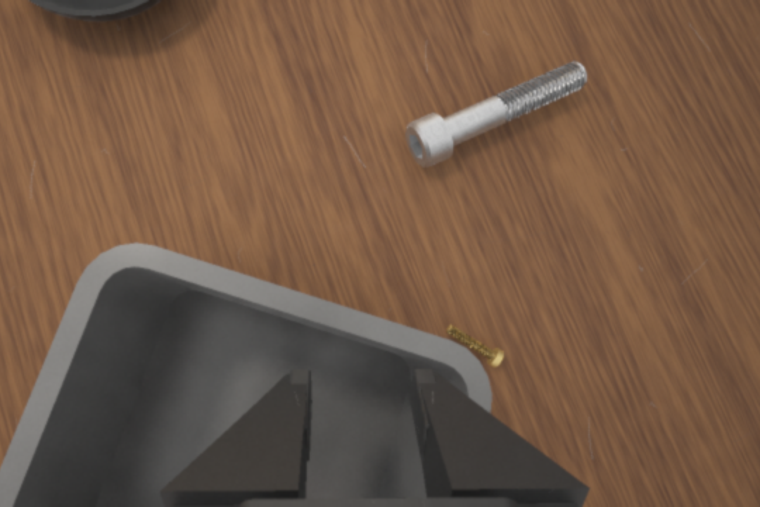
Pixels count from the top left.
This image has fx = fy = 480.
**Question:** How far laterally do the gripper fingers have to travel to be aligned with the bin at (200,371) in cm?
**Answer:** 7 left

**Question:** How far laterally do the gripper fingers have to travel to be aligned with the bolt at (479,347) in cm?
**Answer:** 6 right

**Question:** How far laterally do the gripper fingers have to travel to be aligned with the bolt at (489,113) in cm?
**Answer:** 7 right

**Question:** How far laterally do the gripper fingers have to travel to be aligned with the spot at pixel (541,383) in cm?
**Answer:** 10 right

